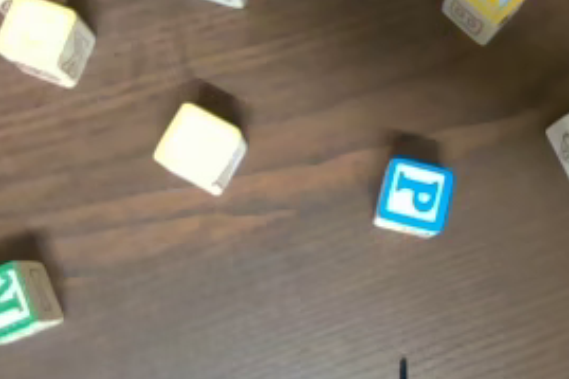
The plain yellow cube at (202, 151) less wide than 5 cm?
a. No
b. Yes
b
